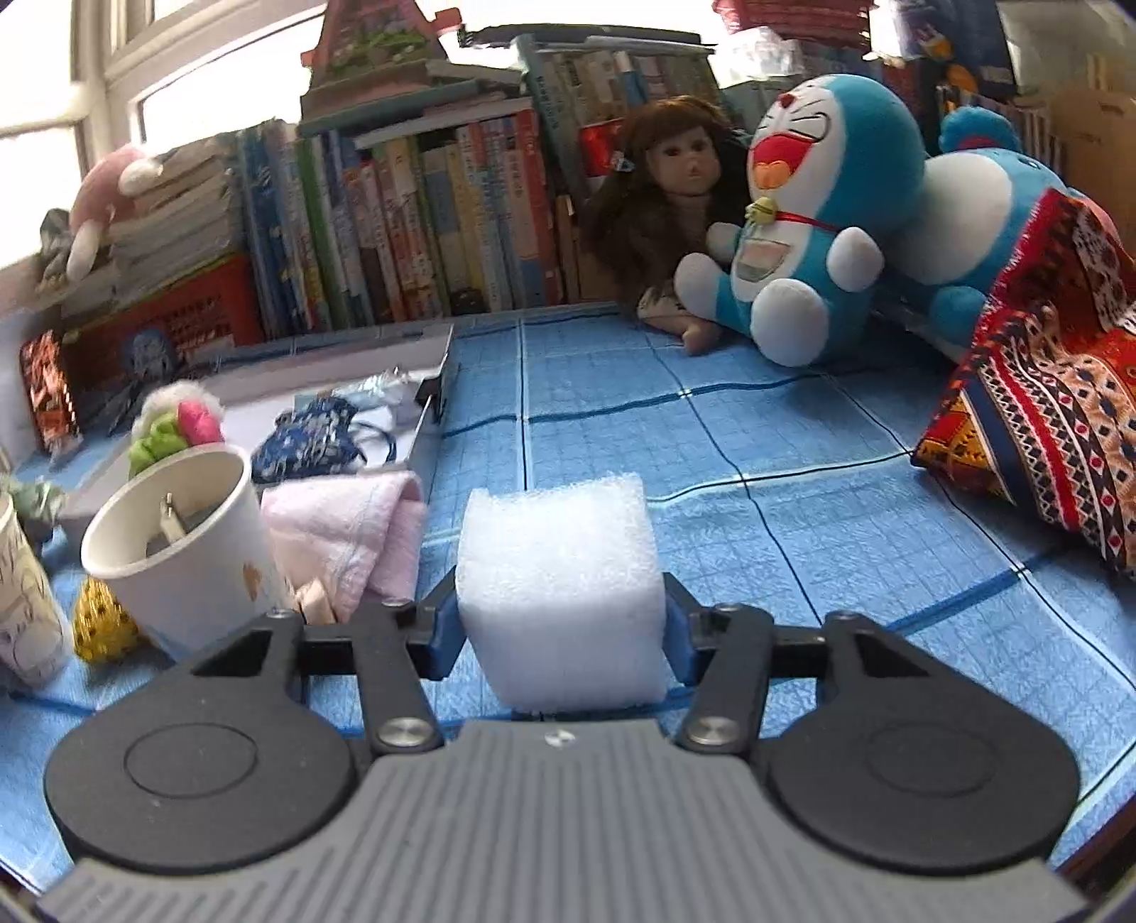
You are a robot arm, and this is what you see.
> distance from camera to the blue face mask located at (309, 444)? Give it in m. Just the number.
0.290
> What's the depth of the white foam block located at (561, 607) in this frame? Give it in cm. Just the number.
11.3
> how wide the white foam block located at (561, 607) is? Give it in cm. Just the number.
4.6
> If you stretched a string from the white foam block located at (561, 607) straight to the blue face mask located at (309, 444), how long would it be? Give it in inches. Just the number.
9.3
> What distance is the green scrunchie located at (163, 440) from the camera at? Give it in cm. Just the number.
28.9
